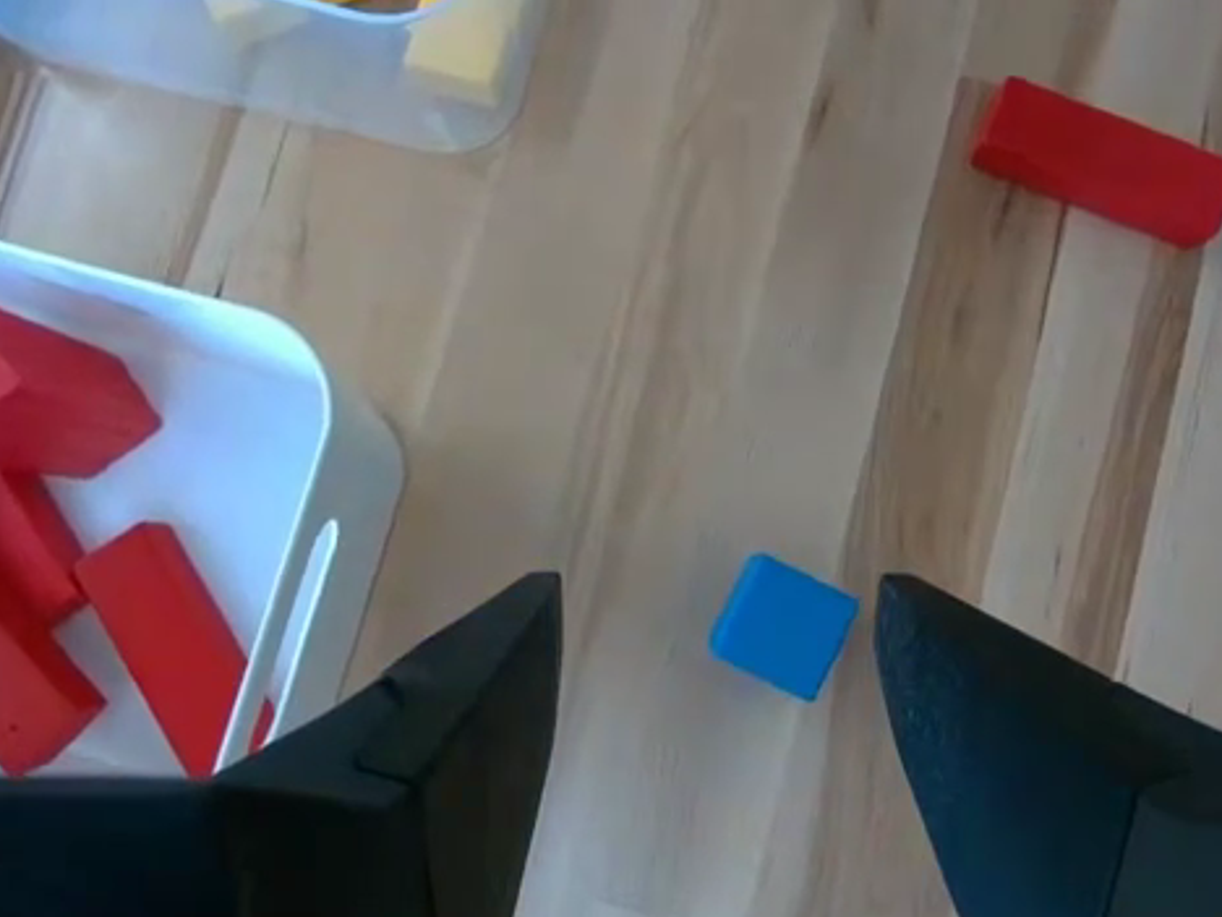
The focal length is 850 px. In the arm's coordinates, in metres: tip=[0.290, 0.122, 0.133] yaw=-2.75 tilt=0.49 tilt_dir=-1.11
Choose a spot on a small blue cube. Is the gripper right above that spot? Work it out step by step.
Small blue cube: pixel (782, 630)
Spot straight below the gripper: (709, 602)
Offset right in the picture ≈ 0.018 m
Offset up in the picture ≈ -0.008 m
Picture right, in the arm's axes = (cos(yaw), sin(yaw)) = (cos(-2.75), sin(-2.75)) = (-0.924, -0.382)
Picture up, in the arm's axes = (-sin(yaw), cos(yaw)) = (0.382, -0.924)
Move = offset right · picture right + offset up · picture up = 0.018 · (-0.924, -0.382) + (-0.008) · (0.382, -0.924) = (-0.020, 0.001) m
Target = tip + move = (0.290, 0.122) + (-0.020, 0.001) = (0.270, 0.123) m
Length of the move = √((-0.020)² + 0.001²) = 0.02002 m
Lined up (within 0.02 m)? 0.02002 ≥ 0.02, so no
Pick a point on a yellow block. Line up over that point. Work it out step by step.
Yellow block: pixel (460, 40)
Spot straight below the gripper: (709, 602)
Offset right in the picture ≈ -0.075 m
Offset up in the picture ≈ 0.172 m
Picture right, in the arm's axes = (cos(yaw), sin(yaw)) = (cos(-2.75), sin(-2.75)) = (-0.924, -0.382)
Picture up, in the arm's axes = (-sin(yaw), cos(yaw)) = (0.382, -0.924)
Move = offset right · picture right + offset up · picture up = -0.075 · (-0.924, -0.382) + 0.172 · (0.382, -0.924) = (0.135, -0.130) m
Target = tip + move = (0.290, 0.122) + (0.135, -0.130) = (0.425, -0.008) m
Length of the move = √(0.135² + (-0.130)²) = 0.187 m
Lined up to begin with (within 0.02 m)? 0.187 ≥ 0.02, so no
